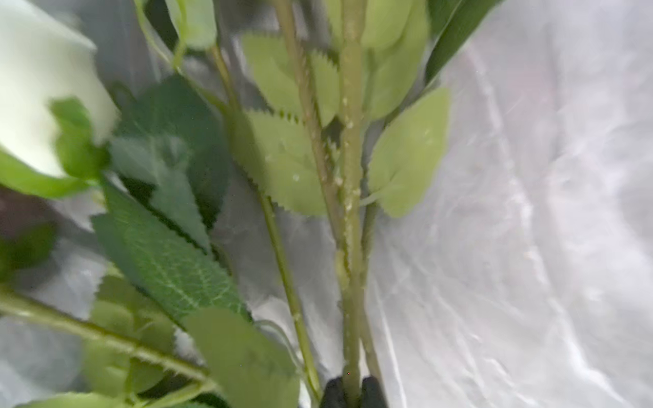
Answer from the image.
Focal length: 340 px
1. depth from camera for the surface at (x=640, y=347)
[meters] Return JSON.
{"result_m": 0.136}
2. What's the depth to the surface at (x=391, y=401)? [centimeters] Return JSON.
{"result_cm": 13.7}
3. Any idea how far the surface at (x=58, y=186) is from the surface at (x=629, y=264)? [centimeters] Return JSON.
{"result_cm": 22.0}
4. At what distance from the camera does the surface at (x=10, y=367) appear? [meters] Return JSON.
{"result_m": 0.141}
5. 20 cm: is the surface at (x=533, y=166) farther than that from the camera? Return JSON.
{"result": false}
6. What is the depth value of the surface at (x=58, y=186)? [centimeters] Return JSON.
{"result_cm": 11.5}
